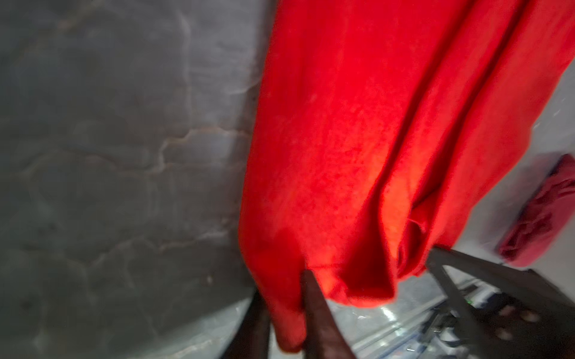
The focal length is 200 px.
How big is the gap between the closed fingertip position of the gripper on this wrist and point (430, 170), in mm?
100

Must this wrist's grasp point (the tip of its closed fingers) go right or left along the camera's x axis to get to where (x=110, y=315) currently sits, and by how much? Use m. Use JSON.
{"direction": "left", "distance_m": 0.056}

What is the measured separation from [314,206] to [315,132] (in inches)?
1.19

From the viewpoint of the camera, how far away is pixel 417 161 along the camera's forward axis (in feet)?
0.330

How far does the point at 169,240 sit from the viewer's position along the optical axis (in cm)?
6.5

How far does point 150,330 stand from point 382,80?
122 mm

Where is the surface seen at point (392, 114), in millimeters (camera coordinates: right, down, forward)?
(43, -22, 83)

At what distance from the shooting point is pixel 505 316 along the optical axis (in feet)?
0.457

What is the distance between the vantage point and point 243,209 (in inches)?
2.81

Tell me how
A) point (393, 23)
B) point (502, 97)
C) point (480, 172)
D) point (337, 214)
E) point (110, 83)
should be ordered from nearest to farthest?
point (110, 83) < point (393, 23) < point (337, 214) < point (502, 97) < point (480, 172)

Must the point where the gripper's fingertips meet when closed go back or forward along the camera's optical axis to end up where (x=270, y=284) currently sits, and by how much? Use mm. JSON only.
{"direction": "back", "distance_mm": 17}

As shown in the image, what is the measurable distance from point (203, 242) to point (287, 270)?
35 millimetres

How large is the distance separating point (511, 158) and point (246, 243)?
0.707ft

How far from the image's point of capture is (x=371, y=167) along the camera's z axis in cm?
9.0

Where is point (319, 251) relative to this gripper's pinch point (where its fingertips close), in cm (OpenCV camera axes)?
(1.6, -1.5, 0.2)

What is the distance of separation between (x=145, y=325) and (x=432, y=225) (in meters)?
0.156

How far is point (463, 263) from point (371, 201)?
116 millimetres

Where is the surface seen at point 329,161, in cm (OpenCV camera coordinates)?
(1.7, -0.4, 8.0)

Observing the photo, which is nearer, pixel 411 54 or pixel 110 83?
pixel 110 83

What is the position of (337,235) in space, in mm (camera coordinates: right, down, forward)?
(24, 29, 99)

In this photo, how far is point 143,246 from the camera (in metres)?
0.062

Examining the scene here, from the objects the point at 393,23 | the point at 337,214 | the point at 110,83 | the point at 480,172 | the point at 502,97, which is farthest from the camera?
the point at 480,172

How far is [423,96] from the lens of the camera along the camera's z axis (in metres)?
0.086

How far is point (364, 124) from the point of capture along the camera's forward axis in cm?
7.9

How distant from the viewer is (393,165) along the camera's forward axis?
9.6 centimetres

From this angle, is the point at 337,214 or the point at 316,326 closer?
the point at 316,326
